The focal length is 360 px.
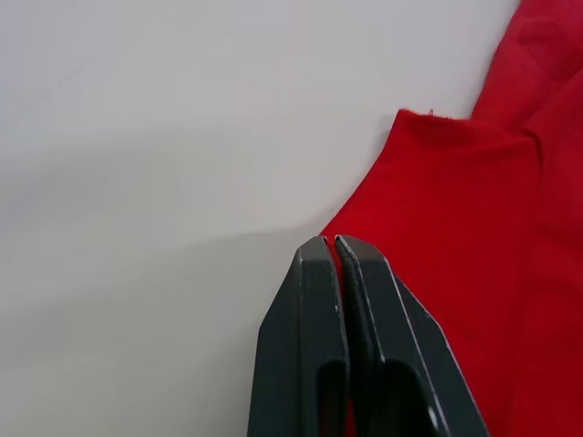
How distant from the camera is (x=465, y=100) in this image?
164 mm

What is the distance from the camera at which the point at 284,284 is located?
72mm

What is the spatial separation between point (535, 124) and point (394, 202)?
0.07m

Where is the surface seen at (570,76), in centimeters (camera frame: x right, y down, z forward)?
(12.7, -6.5, 16.2)

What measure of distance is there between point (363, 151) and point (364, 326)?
0.09 m

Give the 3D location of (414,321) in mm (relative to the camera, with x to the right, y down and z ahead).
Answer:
(21, 18, 62)

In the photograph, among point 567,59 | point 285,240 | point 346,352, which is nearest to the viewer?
point 346,352

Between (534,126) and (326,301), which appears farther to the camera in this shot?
(534,126)

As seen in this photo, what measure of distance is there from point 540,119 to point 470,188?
1.99 inches

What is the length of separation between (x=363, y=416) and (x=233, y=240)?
0.07m

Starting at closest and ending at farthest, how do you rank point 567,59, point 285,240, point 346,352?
point 346,352
point 285,240
point 567,59

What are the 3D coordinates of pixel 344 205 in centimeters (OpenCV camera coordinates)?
(1.8, -0.5, 12.6)

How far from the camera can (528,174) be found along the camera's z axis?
0.427 feet

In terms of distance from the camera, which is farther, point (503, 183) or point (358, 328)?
point (503, 183)

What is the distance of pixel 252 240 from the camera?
4.77 inches

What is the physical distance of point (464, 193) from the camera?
0.410ft

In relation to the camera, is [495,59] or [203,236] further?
[495,59]

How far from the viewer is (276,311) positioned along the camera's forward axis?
0.07 m

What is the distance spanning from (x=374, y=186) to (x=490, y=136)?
51 mm

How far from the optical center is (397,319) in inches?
2.42

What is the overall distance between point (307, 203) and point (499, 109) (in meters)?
0.09

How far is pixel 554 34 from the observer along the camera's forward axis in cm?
17.7

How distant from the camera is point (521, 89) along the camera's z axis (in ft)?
0.51
